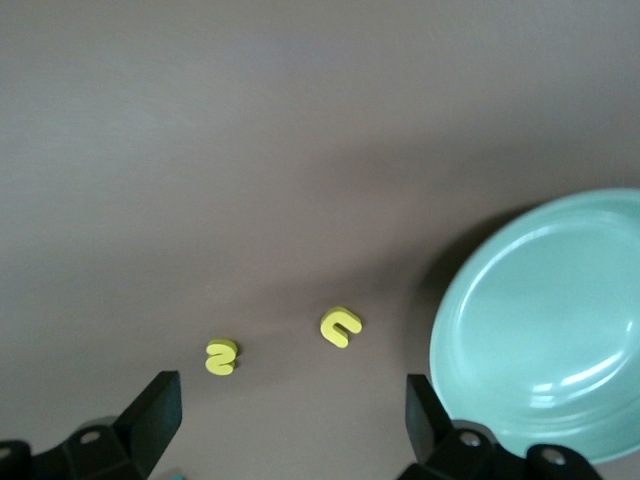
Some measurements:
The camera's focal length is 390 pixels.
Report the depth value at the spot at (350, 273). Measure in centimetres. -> ~25.7cm.
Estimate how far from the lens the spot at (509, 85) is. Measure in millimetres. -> ~225mm.
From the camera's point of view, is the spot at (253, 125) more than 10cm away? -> Yes.
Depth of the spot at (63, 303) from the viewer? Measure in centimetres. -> ~26.1cm.
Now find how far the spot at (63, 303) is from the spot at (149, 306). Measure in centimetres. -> ~5.9cm.
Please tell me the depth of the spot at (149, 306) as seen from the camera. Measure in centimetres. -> ~26.3cm.
